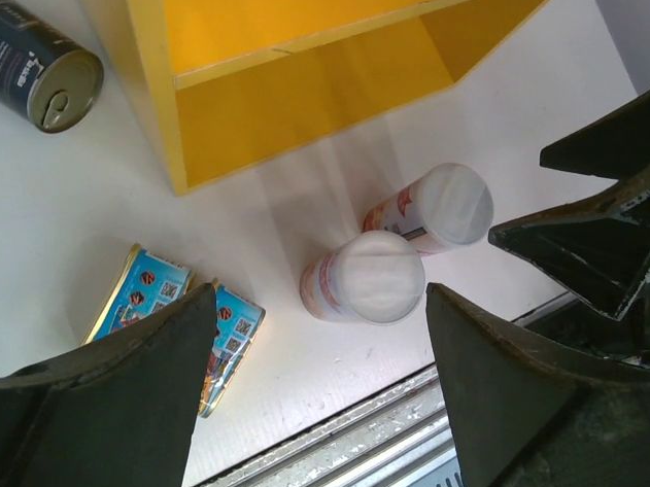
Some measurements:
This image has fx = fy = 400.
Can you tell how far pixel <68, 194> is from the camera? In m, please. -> 0.340 m
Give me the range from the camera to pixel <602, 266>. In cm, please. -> 20.2 cm
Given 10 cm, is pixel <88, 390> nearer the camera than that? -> Yes
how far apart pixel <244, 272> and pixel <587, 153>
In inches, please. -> 11.2 in
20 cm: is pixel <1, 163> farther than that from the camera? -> Yes
